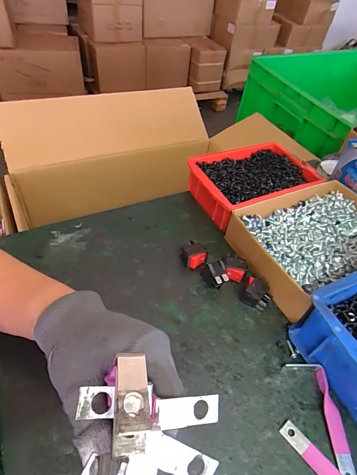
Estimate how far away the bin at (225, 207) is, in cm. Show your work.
Edge pixels: (210, 218), (311, 166)
Real size ≈ 19.2 cm
Apparent size = √((311 - 210)² + (218 - 166)²) = 114 px
Focal length ≈ 300 px
Distance = focal length × real size / apparent size = 300 × 19.2 / 114 = 50.5 cm
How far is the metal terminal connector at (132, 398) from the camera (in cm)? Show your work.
Edge pixels: (135, 353), (130, 455)
Real size ≈ 4.9 cm
Apparent size = √((135 - 130)² + (455 - 353)²) = 102 px
Distance = focal length × real size / apparent size = 300 × 4.9 / 102 = 14.4 cm
